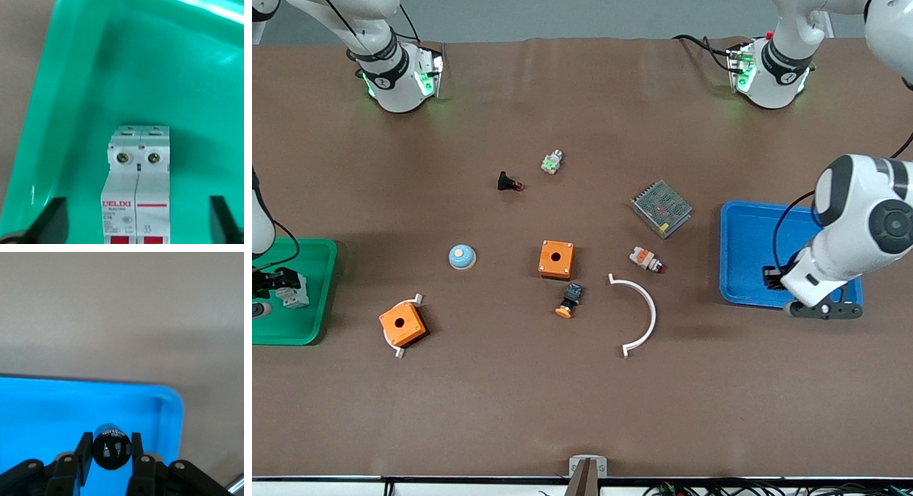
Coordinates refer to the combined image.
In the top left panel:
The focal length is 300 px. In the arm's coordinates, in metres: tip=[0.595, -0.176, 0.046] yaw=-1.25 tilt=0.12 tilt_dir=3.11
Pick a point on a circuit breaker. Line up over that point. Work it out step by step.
Circuit breaker: pixel (137, 208)
Going straight down, the gripper lands at: (137, 206)
Offset right in the picture ≈ 0.001 m
Offset up in the picture ≈ 0.008 m
Picture right, in the arm's axes = (cos(yaw), sin(yaw)) = (cos(-1.25), sin(-1.25)) = (0.315, -0.949)
Picture up, in the arm's axes = (-sin(yaw), cos(yaw)) = (0.949, 0.315)
Move = offset right · picture right + offset up · picture up = 0.001 · (0.315, -0.949) + 0.008 · (0.949, 0.315) = (0.008, 0.002) m
New position = tip + move = (0.595, -0.176) + (0.008, 0.002) = (0.603, -0.174) m
Length of the move = √(0.008² + 0.002²) = 0.008 m
Lined up to begin with (within 0.02 m)? 0.008 < 0.02, so yes
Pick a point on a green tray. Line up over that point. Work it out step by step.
Green tray: pixel (88, 30)
Going straight down, the gripper lands at: (137, 206)
Offset right in the picture ≈ -0.031 m
Offset up in the picture ≈ 0.096 m
Picture right, in the arm's axes = (cos(yaw), sin(yaw)) = (cos(-1.25), sin(-1.25)) = (0.315, -0.949)
Picture up, in the arm's axes = (-sin(yaw), cos(yaw)) = (0.949, 0.315)
Move = offset right · picture right + offset up · picture up = -0.031 · (0.315, -0.949) + 0.096 · (0.949, 0.315) = (0.081, 0.060) m
New position = tip + move = (0.595, -0.176) + (0.081, 0.060) = (0.676, -0.116) m
Length of the move = √(0.081² + 0.060²) = 0.101 m
Lined up to begin with (within 0.02 m)? 0.101 ≥ 0.02, so no
